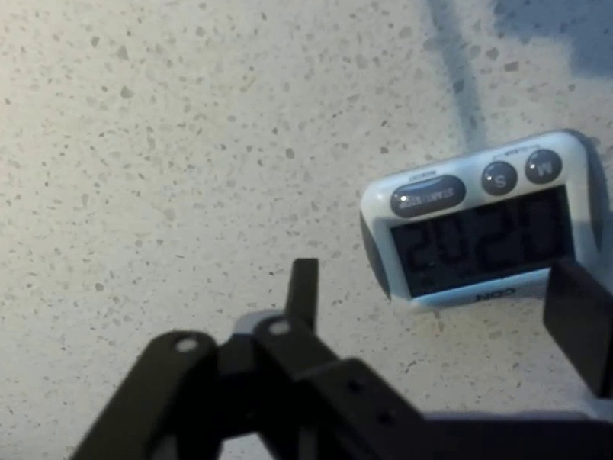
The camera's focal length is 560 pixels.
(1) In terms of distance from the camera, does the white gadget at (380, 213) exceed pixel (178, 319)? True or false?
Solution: False.
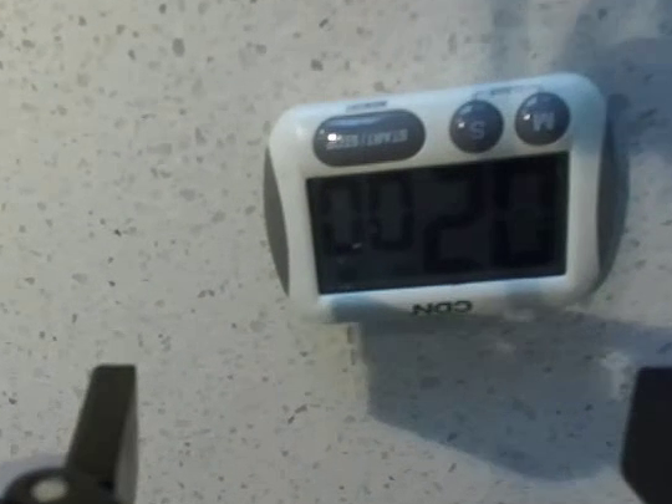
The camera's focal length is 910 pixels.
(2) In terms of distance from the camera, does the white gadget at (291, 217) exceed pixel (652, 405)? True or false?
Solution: True.
